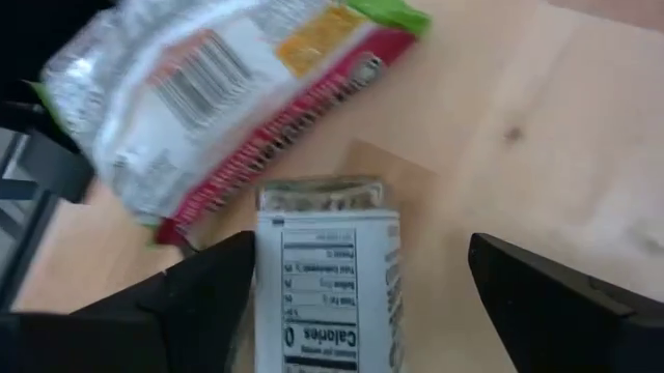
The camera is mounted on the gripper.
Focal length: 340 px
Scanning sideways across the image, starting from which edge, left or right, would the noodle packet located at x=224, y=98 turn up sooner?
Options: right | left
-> left
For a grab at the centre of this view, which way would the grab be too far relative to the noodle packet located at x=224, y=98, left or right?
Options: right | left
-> right
